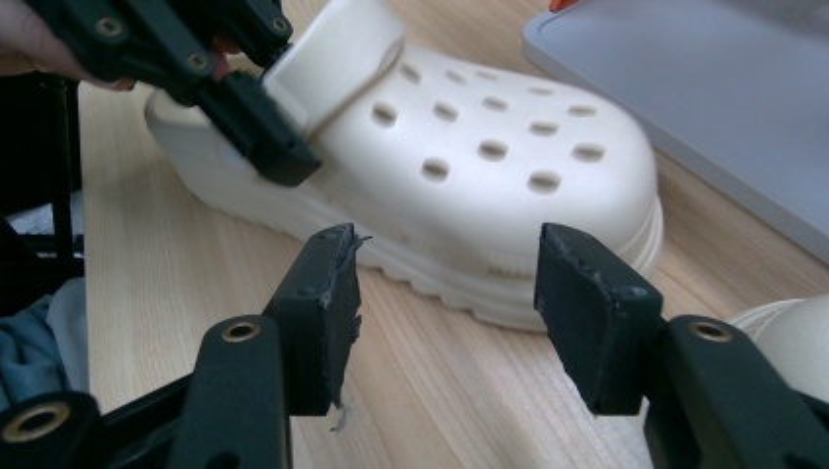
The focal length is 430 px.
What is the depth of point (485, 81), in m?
0.172
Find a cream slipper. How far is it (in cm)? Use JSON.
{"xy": [474, 151], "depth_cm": 15.0}
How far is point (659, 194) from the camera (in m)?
0.200
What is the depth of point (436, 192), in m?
0.148
